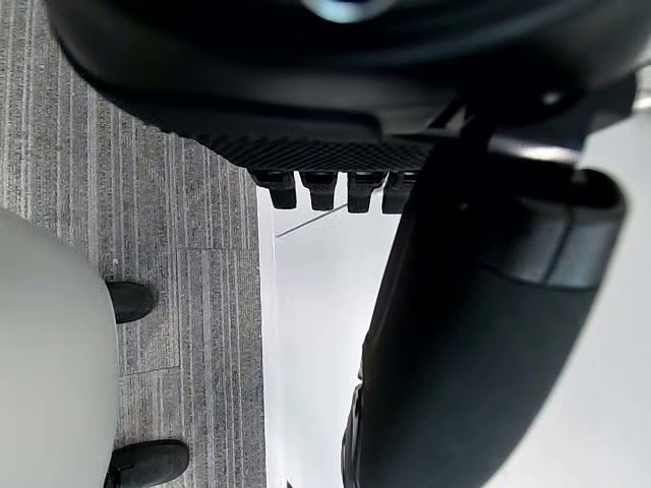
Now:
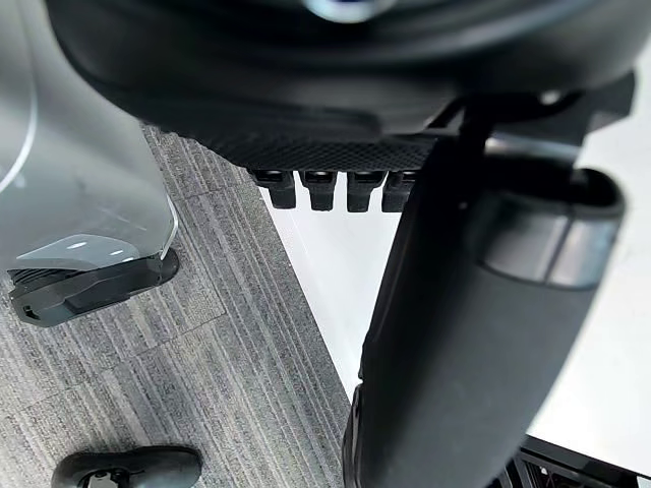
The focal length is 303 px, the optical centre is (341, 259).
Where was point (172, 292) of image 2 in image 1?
[137, 331]
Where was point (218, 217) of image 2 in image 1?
[211, 273]
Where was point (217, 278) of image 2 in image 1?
[185, 329]
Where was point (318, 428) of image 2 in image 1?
out of view
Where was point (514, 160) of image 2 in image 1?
on the gripper
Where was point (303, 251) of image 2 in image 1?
[274, 332]
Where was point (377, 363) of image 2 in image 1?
on the gripper
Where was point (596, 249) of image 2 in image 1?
on the gripper
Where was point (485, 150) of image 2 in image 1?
on the gripper
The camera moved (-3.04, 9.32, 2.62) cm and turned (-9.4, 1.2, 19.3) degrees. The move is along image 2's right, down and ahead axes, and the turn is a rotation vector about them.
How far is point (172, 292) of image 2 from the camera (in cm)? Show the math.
Same point in image 1: (137, 331)
Lens distortion: small
Without the rotation = (137, 331) rotated by (9.4, -1.2, -19.3) degrees = (163, 343)
Parallax in y = 343 - 292 = 51 px
Pixels from centre = 343 - 259 = 84 px
Depth = (focal length * move down - pixels from centre * move ahead) / parallax = (303 * 9.32 - 84 * 2.62) / 51 = (2823.96 - 220.08) / 51 = 2603.88 / 51 = 51.1 cm
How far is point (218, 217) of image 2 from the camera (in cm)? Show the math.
Same point in image 1: (211, 273)
Lens distortion: small
Without the rotation = (211, 273) rotated by (9.4, -1.2, -19.3) degrees = (208, 268)
Parallax in y = 268 - 217 = 51 px
Pixels from centre = 268 - 259 = 9 px
Depth = (focal length * move down - pixels from centre * move ahead) / parallax = (303 * 9.32 - 9 * 2.62) / 51 = (2823.96 - 23.58) / 51 = 2800.38 / 51 = 54.9 cm
